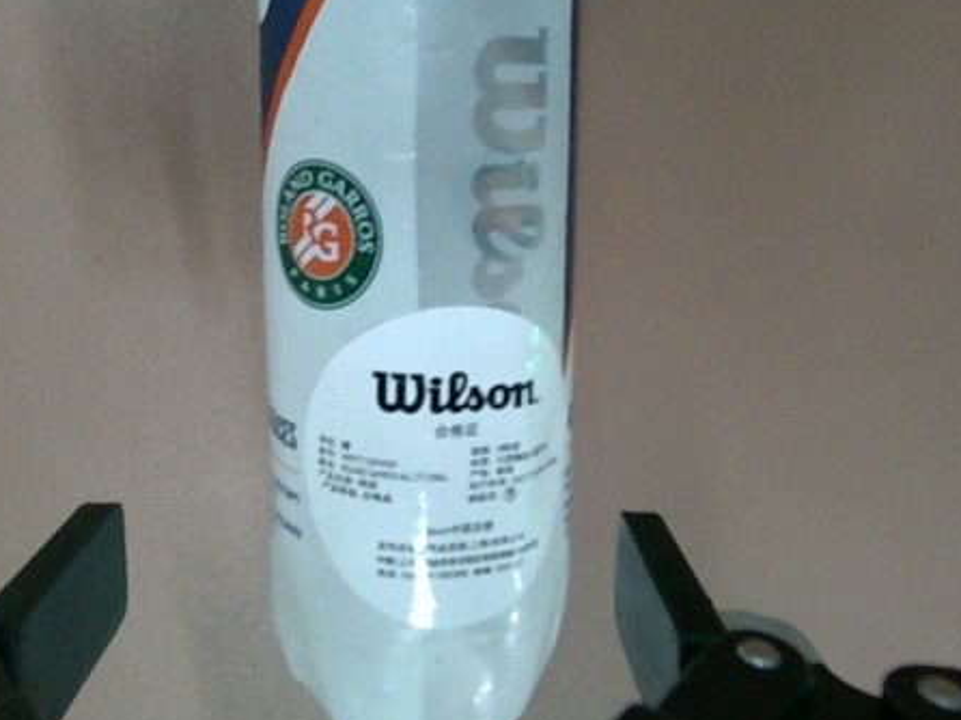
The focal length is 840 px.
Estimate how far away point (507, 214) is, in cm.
16.7
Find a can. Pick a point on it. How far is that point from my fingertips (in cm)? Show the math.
Where the fingertips would meet: pixel (372, 558), depth ≈ 16.4 cm
Can: pixel (414, 257), depth ≈ 16.5 cm
Ahead = object depth − fingertip depth = 16.5 − 16.4 = 0.1 cm
Right of the fingertips ≈ 0.8 cm
Down from the fingertips ≈ -5.9 cm
Total distance = √(ahead² + right² + down²) = √(0.1² + 0.8² + (-5.9)²) = 6.0 cm
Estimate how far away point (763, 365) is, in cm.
25.8
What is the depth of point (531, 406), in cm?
17.7
